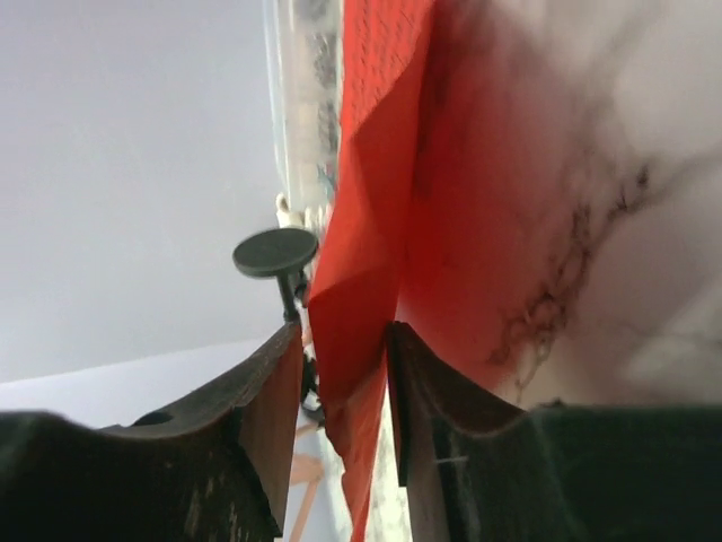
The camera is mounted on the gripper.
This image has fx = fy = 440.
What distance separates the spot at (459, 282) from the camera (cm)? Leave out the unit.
18.7
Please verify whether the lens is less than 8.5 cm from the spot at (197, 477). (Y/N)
Y.
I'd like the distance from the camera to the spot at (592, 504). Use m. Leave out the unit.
0.029
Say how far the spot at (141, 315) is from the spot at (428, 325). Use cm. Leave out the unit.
90.2
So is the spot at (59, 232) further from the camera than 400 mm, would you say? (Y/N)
Y.
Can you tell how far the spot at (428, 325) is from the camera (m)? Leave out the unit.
0.228
